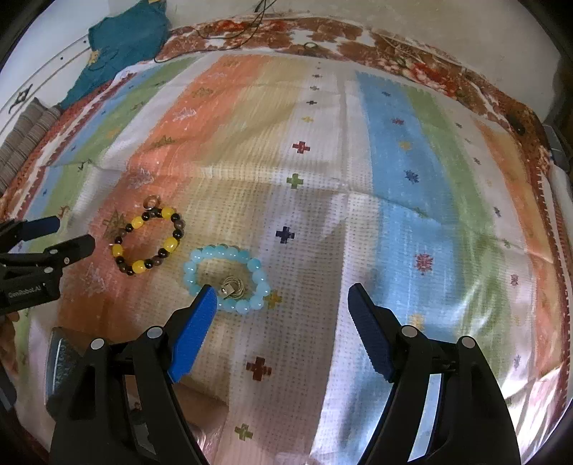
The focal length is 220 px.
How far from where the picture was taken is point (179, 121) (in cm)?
26.9

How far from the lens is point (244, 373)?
5.61 inches

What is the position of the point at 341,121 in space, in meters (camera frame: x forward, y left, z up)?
(0.270, -0.077, 0.156)

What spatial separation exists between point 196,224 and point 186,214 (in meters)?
0.017

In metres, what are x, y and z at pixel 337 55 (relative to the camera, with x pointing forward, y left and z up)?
(0.422, -0.135, 0.464)

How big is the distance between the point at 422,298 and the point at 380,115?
277 mm

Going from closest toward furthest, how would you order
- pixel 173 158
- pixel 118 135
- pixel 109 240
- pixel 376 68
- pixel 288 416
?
pixel 288 416, pixel 109 240, pixel 173 158, pixel 118 135, pixel 376 68

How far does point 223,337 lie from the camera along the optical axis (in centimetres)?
15.5

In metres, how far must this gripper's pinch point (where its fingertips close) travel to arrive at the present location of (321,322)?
0.050

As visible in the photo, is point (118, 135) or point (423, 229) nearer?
point (423, 229)

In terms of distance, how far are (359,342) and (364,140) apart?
23.6 cm

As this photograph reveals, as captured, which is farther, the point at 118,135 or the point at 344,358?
the point at 118,135

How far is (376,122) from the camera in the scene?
0.279m

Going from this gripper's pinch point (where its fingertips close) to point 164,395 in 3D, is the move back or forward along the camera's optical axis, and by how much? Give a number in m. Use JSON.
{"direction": "back", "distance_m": 0.086}

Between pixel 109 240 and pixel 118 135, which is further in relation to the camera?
pixel 118 135

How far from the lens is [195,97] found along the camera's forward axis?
0.976ft

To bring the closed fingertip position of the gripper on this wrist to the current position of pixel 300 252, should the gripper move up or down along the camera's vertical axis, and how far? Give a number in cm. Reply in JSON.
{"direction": "up", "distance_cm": 2.1}

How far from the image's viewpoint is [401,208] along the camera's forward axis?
204 mm

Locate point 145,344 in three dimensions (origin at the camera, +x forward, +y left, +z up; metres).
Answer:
(0.063, 0.053, -0.042)

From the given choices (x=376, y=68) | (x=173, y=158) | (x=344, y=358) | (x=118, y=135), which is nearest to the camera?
(x=344, y=358)

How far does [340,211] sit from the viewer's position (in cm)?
20.0

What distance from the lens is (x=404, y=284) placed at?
175 mm

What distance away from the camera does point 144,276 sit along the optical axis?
0.174 m

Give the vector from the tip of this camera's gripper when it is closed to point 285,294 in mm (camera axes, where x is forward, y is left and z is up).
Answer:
(41, 2, -12)

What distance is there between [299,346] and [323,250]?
0.082m

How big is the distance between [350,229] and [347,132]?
146mm

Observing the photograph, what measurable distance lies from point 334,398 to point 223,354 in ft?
0.301
